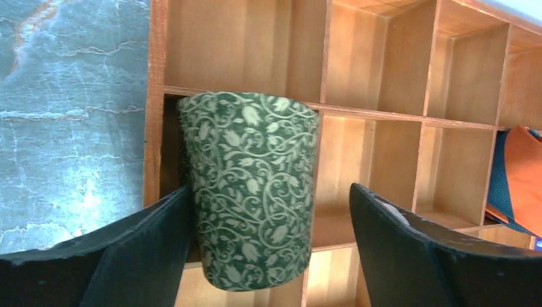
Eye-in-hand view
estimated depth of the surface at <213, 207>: 12.1 cm
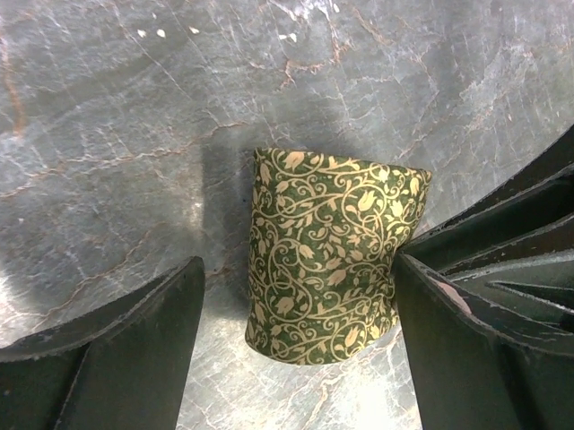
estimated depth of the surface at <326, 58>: 19.1 cm
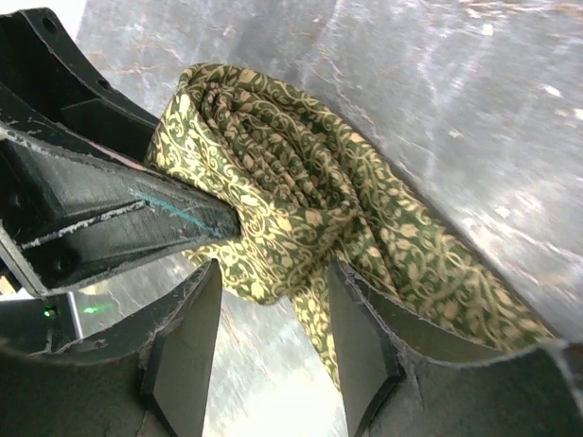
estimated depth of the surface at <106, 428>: 5.6 cm
